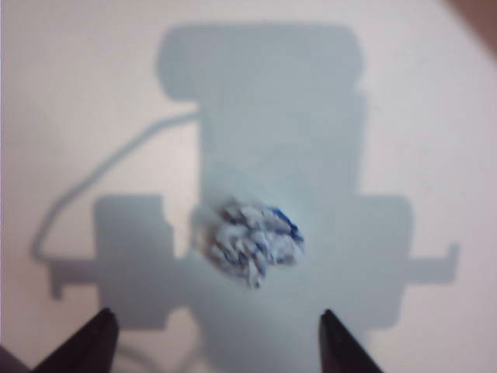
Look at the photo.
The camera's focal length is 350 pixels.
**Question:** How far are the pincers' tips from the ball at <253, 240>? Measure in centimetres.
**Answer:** 6 cm

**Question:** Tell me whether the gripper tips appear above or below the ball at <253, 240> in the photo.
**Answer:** below

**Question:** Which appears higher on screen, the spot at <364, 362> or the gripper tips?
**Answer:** the gripper tips

